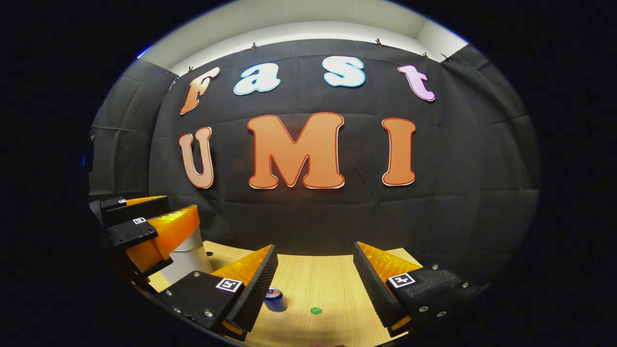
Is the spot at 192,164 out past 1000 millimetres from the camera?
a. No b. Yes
a. No
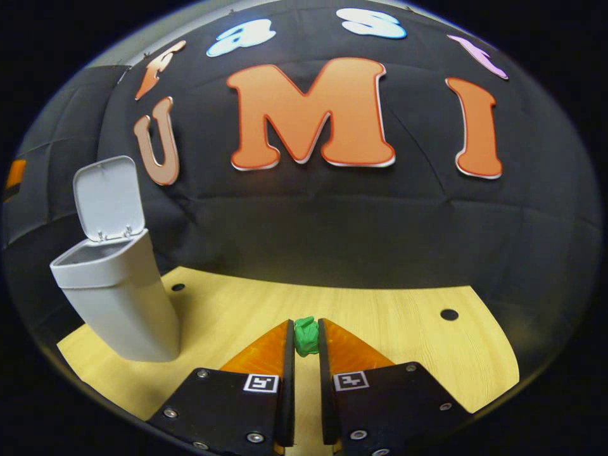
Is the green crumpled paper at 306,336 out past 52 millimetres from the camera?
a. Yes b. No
a. Yes
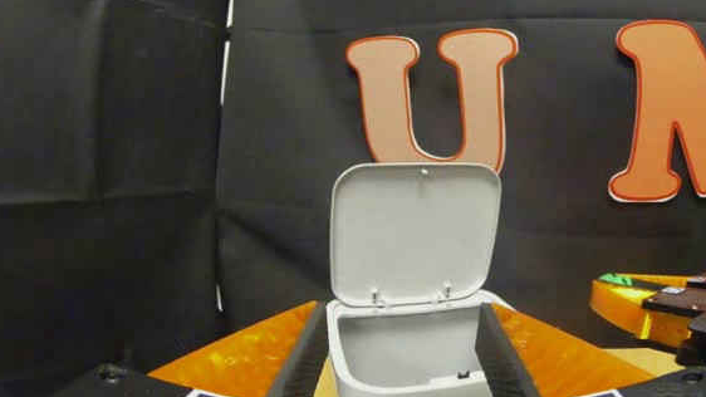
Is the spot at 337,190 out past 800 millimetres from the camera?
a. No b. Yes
a. No
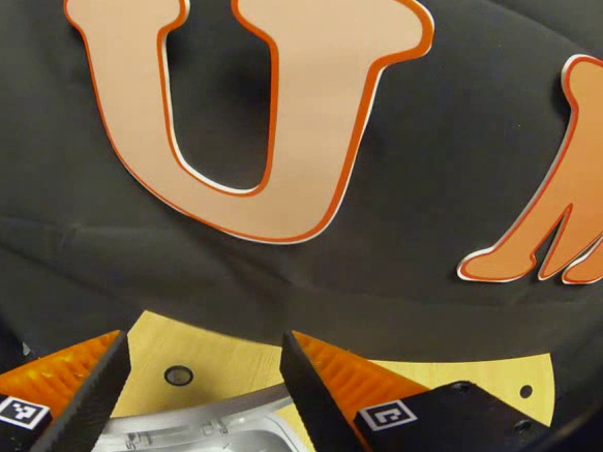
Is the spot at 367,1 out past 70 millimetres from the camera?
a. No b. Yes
b. Yes
